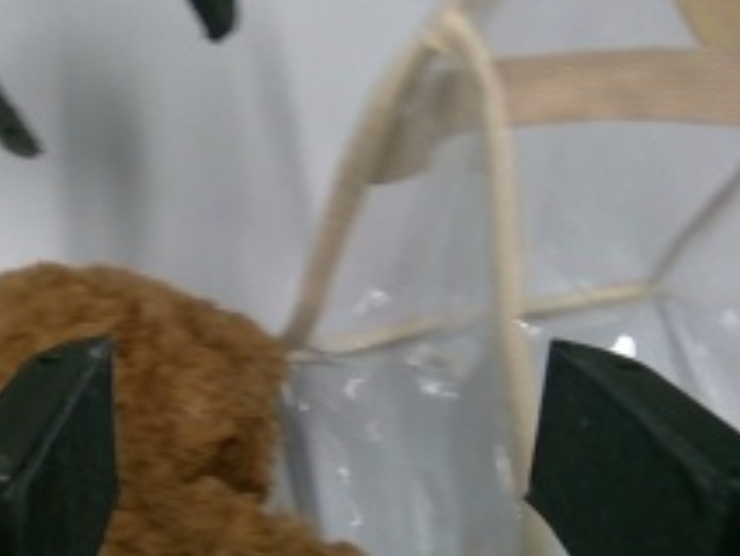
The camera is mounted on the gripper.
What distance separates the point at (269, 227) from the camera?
Maybe 40.0 cm.
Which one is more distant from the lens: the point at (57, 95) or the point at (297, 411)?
The point at (57, 95) lies farther out.
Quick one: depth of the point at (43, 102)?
Maybe 42.2 cm.
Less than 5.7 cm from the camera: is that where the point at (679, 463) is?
Nope.
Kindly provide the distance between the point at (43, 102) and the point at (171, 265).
Around 13.6 cm, point to point.
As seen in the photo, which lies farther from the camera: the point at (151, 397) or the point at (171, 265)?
The point at (171, 265), by depth.
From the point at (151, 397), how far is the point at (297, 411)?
Straight line: 12.8 cm.
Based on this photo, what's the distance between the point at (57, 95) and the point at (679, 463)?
About 42.7 cm, straight-line.
